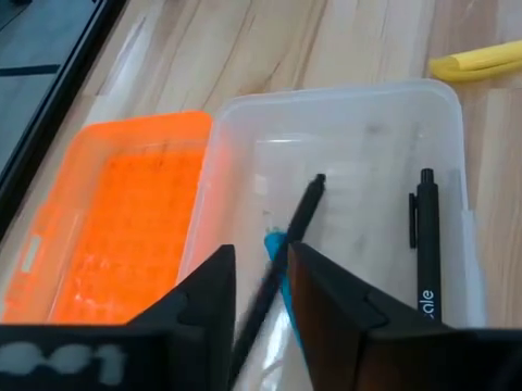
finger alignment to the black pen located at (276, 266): 14mm right / 46mm down
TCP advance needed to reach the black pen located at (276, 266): 73mm
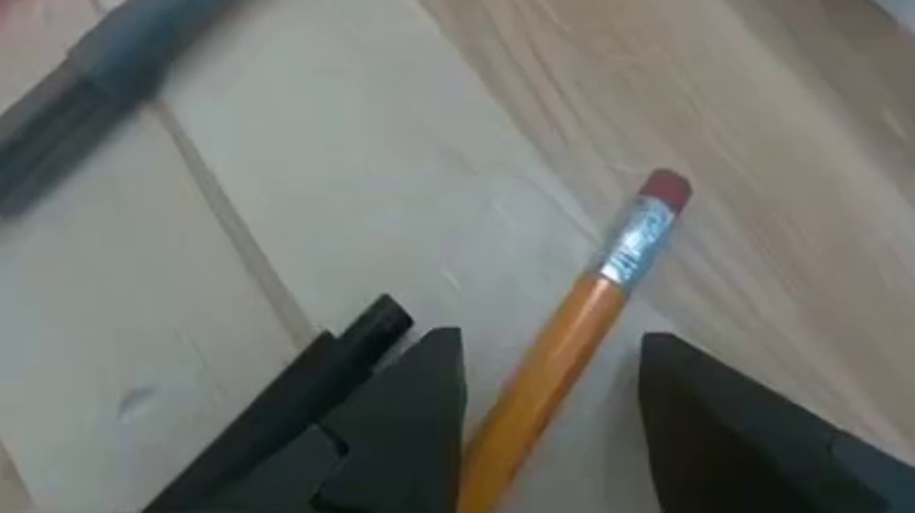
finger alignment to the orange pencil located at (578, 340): 3mm right / 3mm up
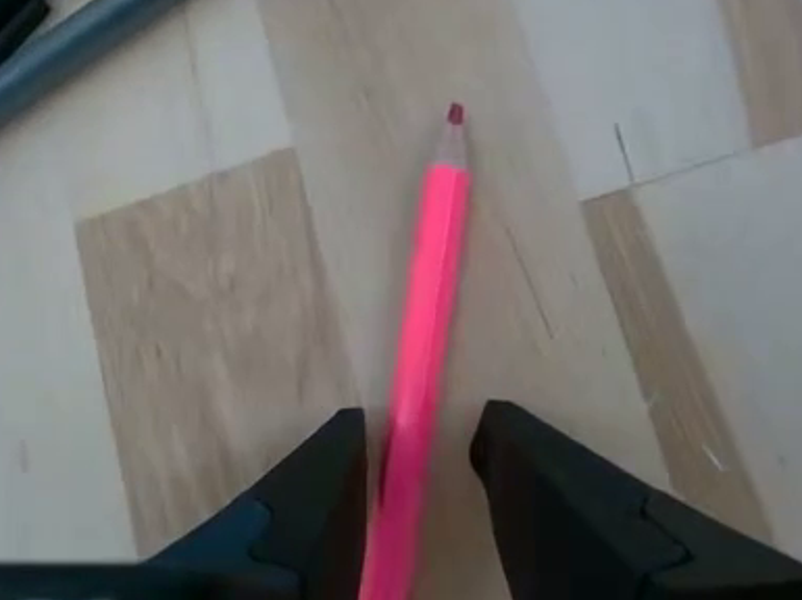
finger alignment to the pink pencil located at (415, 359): 5mm left / 22mm up
